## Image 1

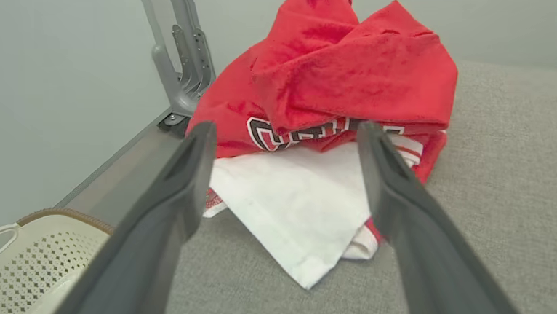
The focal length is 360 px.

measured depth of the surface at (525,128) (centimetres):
31.0
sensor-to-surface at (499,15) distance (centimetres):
56.0
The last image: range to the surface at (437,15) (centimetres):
59.2
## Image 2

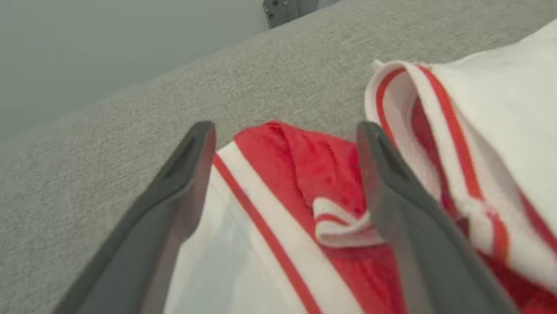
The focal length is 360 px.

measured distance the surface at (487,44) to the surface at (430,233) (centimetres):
11.2
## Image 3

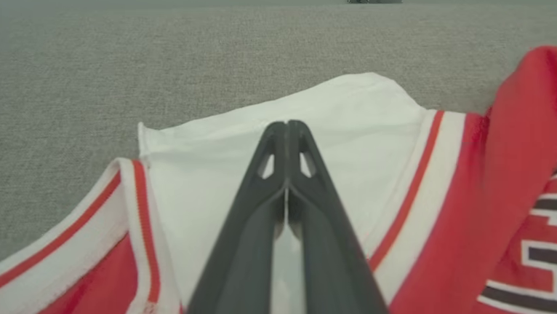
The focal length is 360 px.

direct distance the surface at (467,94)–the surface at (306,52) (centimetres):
9.2
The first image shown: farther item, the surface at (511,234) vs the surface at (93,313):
surface at (511,234)
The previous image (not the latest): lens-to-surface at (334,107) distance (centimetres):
14.2
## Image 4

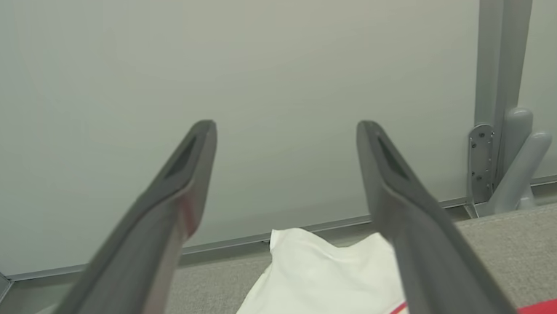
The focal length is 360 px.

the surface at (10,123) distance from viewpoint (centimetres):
41.5
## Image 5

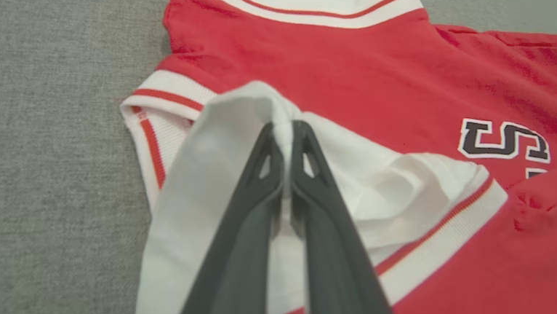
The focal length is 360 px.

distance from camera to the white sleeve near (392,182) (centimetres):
14.4
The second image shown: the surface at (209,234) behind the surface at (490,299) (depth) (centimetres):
5.9
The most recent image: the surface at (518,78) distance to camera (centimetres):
21.5
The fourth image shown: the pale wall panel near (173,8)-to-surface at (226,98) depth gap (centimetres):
6.2
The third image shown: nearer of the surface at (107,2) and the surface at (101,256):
surface at (101,256)
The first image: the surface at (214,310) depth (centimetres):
23.1
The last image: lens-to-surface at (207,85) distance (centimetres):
14.4
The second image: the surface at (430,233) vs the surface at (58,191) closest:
surface at (430,233)
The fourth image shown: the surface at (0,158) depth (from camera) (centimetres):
45.3
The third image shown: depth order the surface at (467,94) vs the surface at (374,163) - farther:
surface at (467,94)
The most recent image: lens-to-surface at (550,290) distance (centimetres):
15.2
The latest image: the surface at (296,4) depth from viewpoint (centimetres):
19.2
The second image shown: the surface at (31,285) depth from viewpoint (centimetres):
12.5
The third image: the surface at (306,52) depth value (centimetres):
21.1
